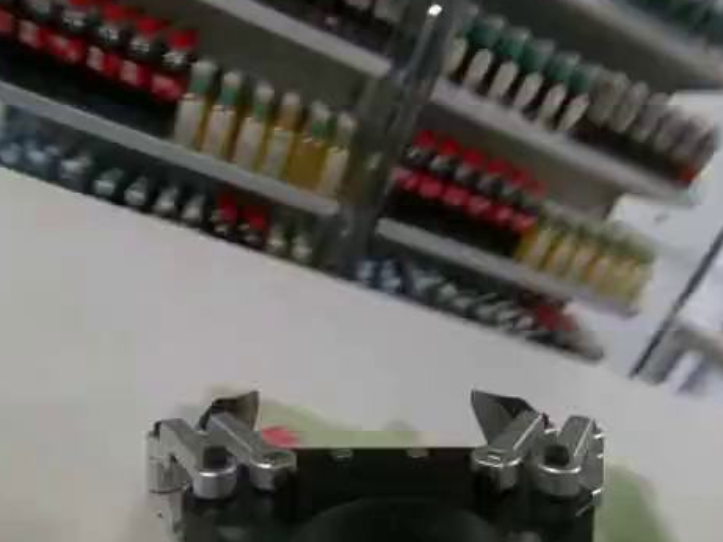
The distance from the camera to the surface at column 530, row 19 is fifty-eight inches.
Looking through the camera, the surface at column 118, row 284 is about sixteen inches away.
Measured from the camera, the surface at column 137, row 25 is forty-five inches away.
The real-world distance between the surface at column 14, row 10 and the surface at column 118, row 284 is approximately forty inches.
Seen from the camera, the surface at column 119, row 169 lies at a depth of fifty-three inches.
Checking the surface at column 601, row 133 against the surface at column 14, row 10, the one with less depth is the surface at column 14, row 10.
